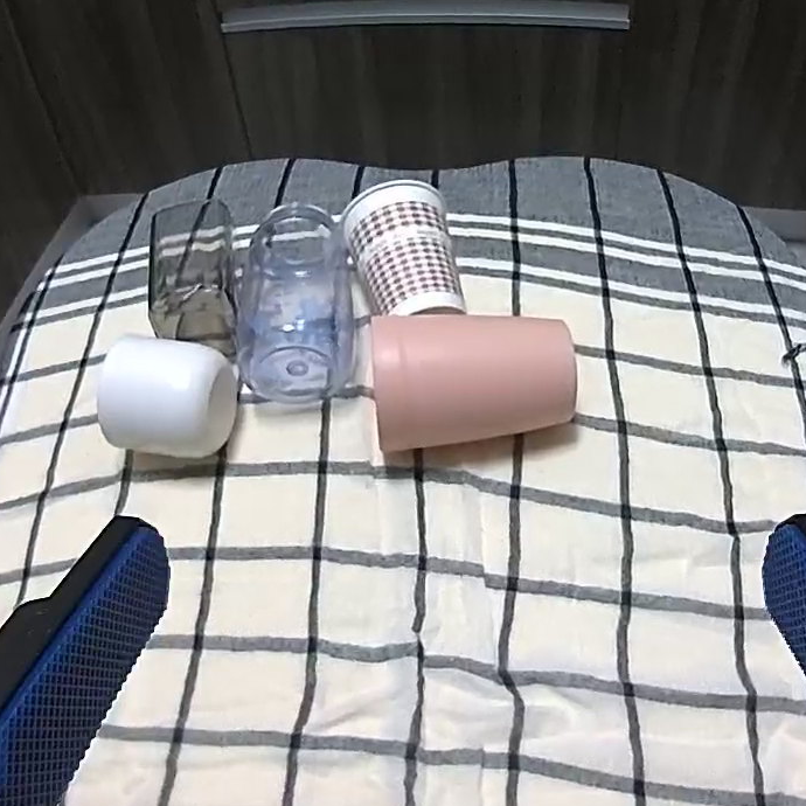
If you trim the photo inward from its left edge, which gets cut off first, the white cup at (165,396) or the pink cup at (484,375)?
The white cup

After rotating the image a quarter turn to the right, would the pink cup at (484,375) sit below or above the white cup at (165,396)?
Below

